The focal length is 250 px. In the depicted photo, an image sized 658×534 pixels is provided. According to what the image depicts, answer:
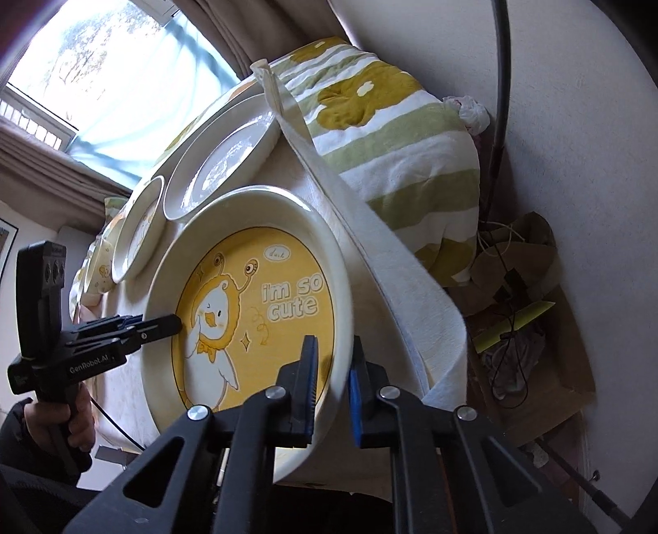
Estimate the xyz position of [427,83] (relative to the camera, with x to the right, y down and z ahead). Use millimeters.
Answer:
(293, -595, 547)

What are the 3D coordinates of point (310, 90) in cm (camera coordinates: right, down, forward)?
(-5.4, -53.1, 55.8)

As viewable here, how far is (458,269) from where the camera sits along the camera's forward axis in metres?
0.499

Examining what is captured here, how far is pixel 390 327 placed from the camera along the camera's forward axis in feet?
0.407

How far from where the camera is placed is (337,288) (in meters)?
0.106

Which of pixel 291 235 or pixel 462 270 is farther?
pixel 462 270

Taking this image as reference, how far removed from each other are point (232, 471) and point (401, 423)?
48 mm

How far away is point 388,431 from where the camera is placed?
64mm

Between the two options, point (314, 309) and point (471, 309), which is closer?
point (314, 309)

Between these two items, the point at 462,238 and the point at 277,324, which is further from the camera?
the point at 462,238

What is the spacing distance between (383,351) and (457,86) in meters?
0.665

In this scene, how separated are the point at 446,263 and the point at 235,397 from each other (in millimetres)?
473

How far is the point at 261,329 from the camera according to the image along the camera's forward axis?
15.1cm

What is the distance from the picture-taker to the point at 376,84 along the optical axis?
0.428m

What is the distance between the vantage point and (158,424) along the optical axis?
0.138m

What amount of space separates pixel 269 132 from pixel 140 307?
10.54 inches

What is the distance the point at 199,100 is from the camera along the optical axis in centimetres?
98.5

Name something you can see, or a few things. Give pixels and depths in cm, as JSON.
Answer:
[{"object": "striped pillow", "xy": [395, 136], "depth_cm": 37.1}]
